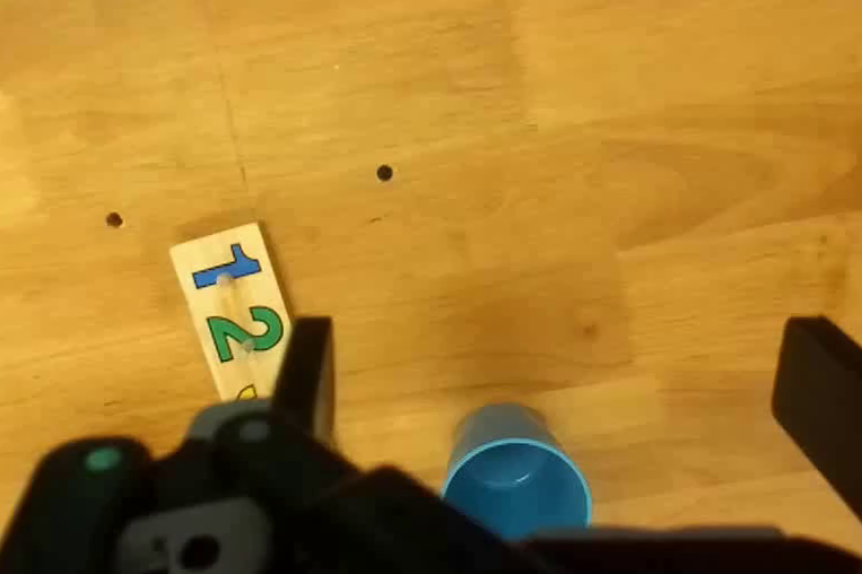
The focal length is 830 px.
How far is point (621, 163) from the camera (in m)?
0.463
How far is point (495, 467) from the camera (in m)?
0.496
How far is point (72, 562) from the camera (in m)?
0.088
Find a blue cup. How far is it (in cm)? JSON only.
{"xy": [514, 483], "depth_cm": 49.6}
